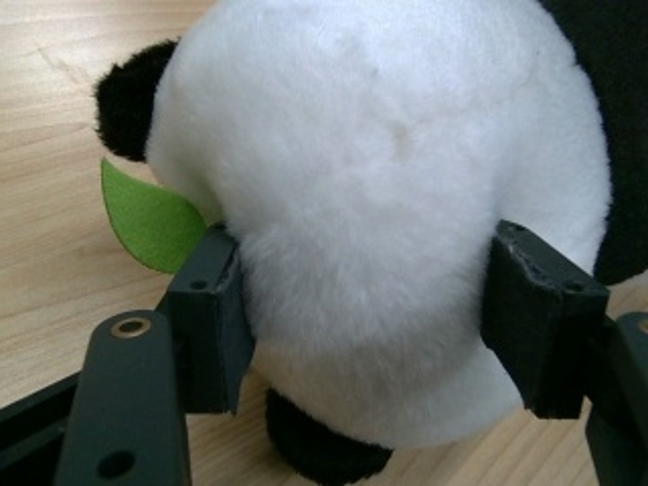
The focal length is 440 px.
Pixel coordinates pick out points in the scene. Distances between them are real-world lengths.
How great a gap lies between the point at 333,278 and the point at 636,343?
5.5 cm

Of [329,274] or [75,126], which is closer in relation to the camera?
[329,274]

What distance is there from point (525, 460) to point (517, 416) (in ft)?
0.05

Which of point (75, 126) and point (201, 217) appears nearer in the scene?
point (201, 217)

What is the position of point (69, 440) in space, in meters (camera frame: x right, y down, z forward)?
(-0.029, 0.022, 0.049)

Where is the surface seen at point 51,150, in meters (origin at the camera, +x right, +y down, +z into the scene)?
(-0.105, -0.036, 0.168)

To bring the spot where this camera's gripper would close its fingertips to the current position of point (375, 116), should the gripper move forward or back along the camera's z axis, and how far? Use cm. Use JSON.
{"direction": "back", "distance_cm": 2.0}

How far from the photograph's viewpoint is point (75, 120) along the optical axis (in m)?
0.18

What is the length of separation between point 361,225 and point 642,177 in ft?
0.27

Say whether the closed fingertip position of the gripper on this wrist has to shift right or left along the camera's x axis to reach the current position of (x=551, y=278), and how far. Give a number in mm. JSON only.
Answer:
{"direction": "right", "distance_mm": 28}

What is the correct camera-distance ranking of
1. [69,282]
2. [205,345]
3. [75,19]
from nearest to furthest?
1. [205,345]
2. [69,282]
3. [75,19]

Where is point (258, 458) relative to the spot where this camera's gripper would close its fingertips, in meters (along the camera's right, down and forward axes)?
(-0.029, 0.058, 0.020)

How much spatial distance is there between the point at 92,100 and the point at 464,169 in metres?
0.17

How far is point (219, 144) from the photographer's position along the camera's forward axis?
3.90 inches

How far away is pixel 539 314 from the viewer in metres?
0.07

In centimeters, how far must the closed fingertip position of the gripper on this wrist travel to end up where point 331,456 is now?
5.4

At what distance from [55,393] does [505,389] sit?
10.5cm

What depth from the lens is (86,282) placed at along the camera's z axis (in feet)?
0.48

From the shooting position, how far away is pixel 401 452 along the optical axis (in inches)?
5.86

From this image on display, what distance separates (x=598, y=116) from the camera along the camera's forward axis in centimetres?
11.6

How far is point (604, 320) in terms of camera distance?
0.07 meters

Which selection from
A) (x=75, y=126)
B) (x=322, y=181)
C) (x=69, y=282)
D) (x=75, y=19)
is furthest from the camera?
(x=75, y=19)

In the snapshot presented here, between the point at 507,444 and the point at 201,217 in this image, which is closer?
the point at 201,217

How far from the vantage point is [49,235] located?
0.15 metres

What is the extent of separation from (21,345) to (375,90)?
0.408 feet

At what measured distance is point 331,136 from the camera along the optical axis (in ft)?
0.31

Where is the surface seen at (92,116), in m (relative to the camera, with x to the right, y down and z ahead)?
(-0.097, -0.053, 0.183)
